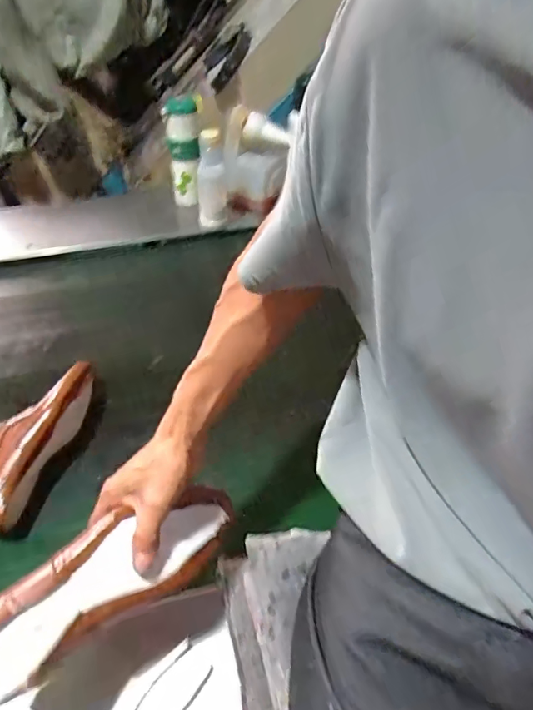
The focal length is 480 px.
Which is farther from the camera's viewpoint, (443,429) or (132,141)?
(132,141)

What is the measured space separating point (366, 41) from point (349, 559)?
362 mm

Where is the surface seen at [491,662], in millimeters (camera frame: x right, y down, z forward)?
(160, 221, 351)

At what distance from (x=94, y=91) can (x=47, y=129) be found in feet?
0.55

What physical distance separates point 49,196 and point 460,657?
1590 millimetres

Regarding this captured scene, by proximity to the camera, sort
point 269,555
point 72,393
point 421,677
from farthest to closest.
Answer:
point 72,393 > point 269,555 > point 421,677

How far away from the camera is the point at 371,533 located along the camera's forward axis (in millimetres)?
386

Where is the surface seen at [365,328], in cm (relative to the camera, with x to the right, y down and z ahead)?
(7.2, -1.9, 36.8)

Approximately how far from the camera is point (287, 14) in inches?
44.95

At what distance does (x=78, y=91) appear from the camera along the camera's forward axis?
49.70 inches

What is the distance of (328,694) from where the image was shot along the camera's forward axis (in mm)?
386

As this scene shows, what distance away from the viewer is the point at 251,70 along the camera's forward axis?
1.17 metres

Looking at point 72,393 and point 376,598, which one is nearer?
point 376,598

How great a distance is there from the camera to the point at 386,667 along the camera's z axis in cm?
36.8

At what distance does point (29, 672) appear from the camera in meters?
0.36

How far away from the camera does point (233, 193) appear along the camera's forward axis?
106.9cm

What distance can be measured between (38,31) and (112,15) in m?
0.21

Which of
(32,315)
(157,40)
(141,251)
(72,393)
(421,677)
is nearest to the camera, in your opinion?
(421,677)

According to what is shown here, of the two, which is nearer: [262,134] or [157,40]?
[262,134]

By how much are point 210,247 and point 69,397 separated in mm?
530

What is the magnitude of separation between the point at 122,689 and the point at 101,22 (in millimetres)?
1405

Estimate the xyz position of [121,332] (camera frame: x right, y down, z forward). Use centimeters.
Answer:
(-30.1, -4.4, 98.0)

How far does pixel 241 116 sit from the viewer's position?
41.35 inches
